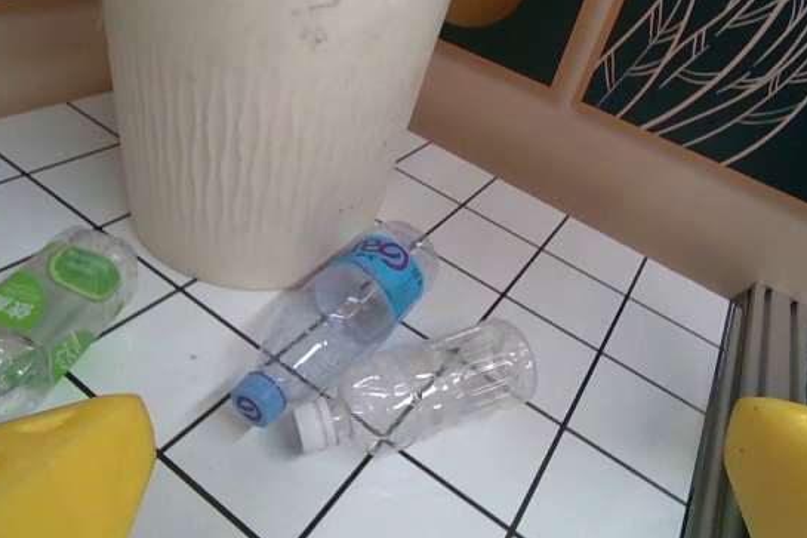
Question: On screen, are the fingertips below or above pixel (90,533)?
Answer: Above.

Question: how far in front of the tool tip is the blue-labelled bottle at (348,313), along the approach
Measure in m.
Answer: 0.266 m.

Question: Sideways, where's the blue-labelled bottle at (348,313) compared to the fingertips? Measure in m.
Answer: 0.060 m to the left.

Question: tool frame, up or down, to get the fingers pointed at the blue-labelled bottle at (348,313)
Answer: Down.

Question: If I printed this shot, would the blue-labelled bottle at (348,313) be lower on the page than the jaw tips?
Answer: No.

